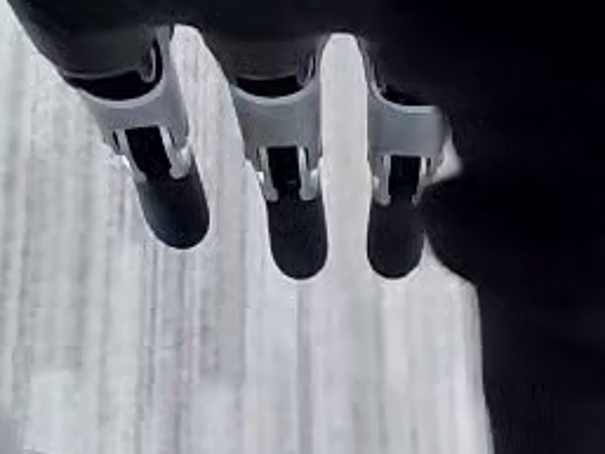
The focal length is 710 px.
Q1. From the camera, how far is pixel [380, 219]? [cm] Return JSON.
A1. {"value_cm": 18.0}

Q2. Depth reading at pixel [368, 356]? [cm] Return JSON.
A2. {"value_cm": 53.7}

Q3. Does the camera see pixel [519, 295] at a greater distance than pixel [264, 34]? Return JSON.
A3. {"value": false}

Q4. At what distance from the camera does pixel [297, 144] appear? [cm] Return JSON.
A4. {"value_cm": 16.7}

Q5. Estimate the real-world distance between pixel [264, 34] and pixel [3, 24]. [cm] Return JSON.
A5. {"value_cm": 49.7}

Q6. For pixel [495, 415] and pixel [3, 24], whose distance to the camera is larger? Return JSON.
A6. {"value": "pixel [3, 24]"}

Q7. how far away is pixel [368, 356] from pixel [297, 144]
[cm] Return JSON.
A7. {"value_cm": 39.1}

